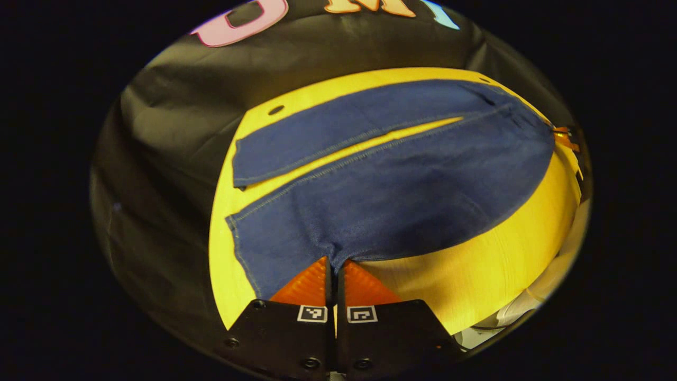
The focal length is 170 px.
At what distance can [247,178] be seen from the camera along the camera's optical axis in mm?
256

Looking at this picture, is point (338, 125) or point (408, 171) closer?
point (408, 171)

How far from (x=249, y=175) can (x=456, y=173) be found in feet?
0.987

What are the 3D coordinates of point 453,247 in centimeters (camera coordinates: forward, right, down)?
(12.6, 11.0, 5.8)

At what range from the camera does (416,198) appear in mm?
159

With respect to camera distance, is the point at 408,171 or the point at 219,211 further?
the point at 219,211

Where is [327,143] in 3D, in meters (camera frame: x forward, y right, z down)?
(0.246, -0.016, -0.087)

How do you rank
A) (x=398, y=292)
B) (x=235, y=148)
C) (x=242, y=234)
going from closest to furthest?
(x=398, y=292) < (x=242, y=234) < (x=235, y=148)

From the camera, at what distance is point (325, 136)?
0.257 meters

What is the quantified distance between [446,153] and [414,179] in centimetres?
6.3

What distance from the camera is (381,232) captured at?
0.500ft

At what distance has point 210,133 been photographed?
1.430 feet

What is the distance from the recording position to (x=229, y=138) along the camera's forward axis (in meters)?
0.497

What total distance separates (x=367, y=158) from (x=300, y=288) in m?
0.173

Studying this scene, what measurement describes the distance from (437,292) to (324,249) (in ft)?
0.399

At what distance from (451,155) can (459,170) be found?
24mm

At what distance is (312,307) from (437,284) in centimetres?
11.9

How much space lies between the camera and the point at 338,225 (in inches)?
6.63

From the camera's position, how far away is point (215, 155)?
0.512 meters

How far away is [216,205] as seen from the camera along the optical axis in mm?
262

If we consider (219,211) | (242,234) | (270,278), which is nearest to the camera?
(270,278)

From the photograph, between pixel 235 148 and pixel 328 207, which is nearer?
pixel 328 207

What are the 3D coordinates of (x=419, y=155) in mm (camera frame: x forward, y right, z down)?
(182, 98, -51)
